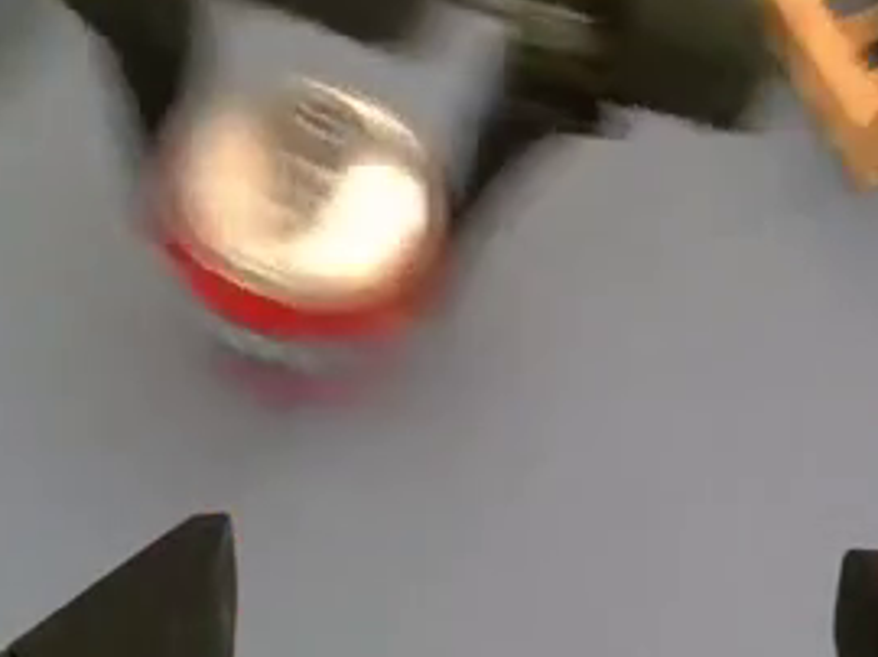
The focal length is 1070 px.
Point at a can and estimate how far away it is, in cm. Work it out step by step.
Position in the image: (304, 183)
Opposite edges: (234, 102), (389, 351)
Size in pixels = √((389 − 234)² + (351 − 102)²) = 293 px
True size ≈ 7.1 cm
Distance = focal length × true size ÷ size in pixels = 1070 × 7.1 ÷ 293 = 25.9 cm
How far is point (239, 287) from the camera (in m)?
0.250
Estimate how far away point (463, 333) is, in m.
0.371
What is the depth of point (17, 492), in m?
0.324
